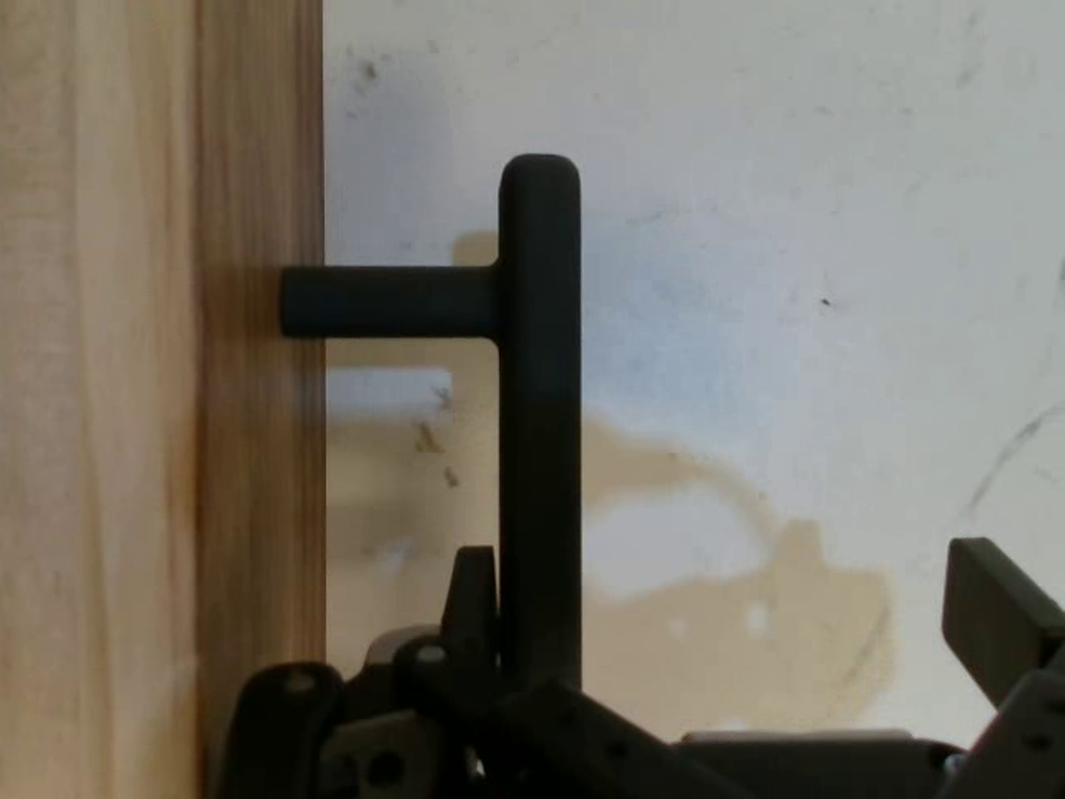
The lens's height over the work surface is 257 millimetres.
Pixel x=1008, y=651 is 109 millimetres above the work surface.
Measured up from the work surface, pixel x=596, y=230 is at 0 millimetres.
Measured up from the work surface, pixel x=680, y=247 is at 0 millimetres.
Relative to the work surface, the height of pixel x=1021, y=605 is 114 millimetres.
